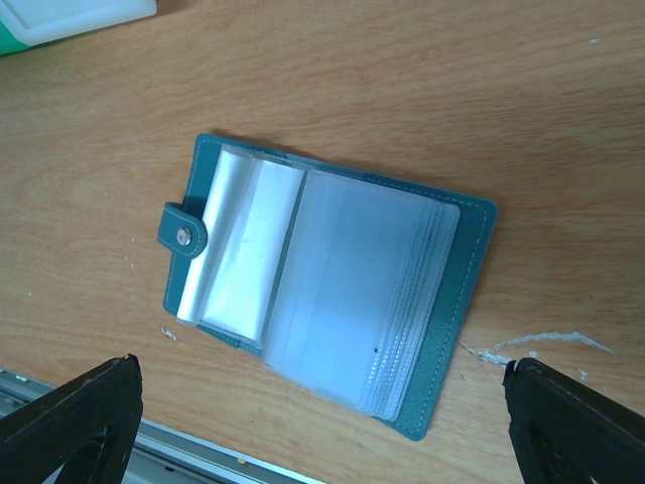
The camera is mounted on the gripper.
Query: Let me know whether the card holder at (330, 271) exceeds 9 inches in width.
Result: No.
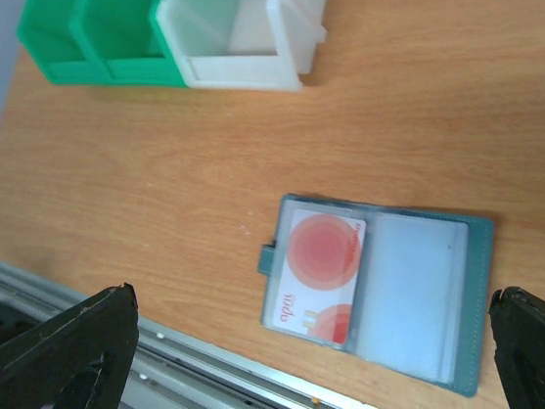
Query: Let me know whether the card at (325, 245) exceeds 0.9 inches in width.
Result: Yes.
